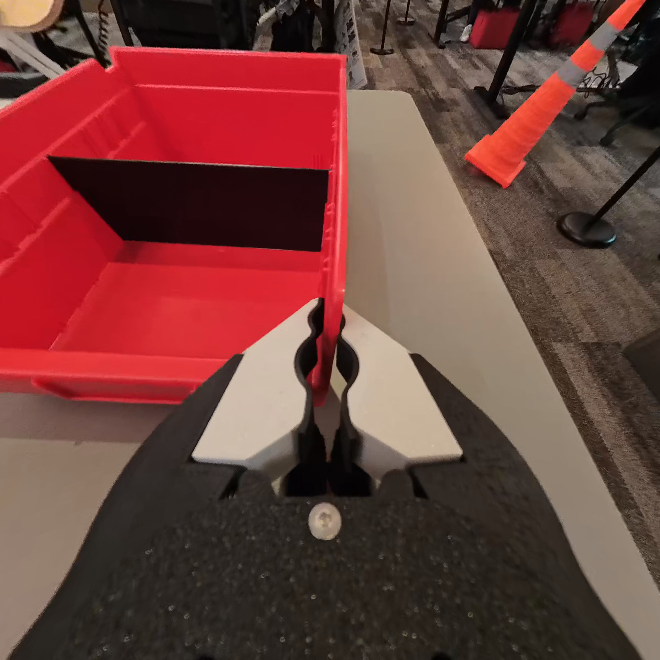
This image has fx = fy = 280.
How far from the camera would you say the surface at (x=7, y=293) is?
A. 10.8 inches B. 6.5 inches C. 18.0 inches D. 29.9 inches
B
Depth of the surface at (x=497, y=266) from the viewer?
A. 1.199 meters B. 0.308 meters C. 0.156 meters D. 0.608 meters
A
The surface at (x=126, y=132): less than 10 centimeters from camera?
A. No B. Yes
A
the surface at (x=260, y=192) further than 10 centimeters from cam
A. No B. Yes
B
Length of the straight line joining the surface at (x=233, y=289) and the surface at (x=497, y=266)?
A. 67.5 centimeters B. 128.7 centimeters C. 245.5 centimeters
B
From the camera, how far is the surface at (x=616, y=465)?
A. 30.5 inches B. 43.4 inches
A
